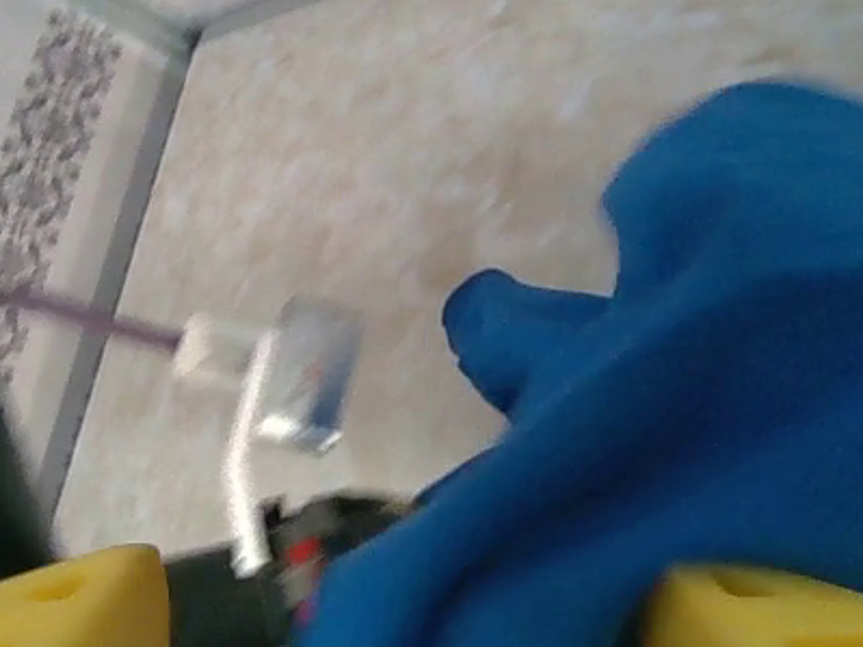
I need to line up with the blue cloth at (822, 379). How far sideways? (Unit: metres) From here, 0.04 metres to the right.
